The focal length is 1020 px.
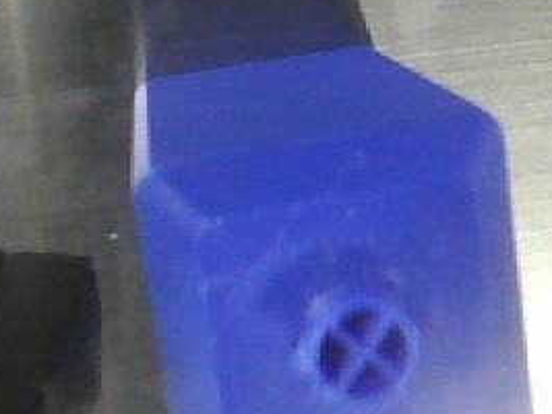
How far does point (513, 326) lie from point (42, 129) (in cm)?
8.7

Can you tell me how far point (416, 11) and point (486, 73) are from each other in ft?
0.06

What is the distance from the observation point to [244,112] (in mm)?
131

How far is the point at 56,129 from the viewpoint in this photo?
168 mm

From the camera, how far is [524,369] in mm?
118

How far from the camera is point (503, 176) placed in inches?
4.50

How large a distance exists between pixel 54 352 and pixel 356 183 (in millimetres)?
34

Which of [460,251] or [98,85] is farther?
[98,85]

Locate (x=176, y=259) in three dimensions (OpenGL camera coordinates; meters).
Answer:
(-0.011, -0.006, -0.112)

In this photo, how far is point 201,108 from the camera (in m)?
0.14

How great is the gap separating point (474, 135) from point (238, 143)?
0.03 m

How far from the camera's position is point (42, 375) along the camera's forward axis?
0.321 ft

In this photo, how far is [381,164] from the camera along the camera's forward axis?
0.11 meters

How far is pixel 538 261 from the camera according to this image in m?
0.19

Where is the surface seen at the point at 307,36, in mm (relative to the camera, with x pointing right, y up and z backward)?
(5, 29, -170)

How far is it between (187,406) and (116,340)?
6.1 centimetres

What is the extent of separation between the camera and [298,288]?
0.357 feet

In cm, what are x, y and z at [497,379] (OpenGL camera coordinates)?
(2.5, -1.9, -11.5)
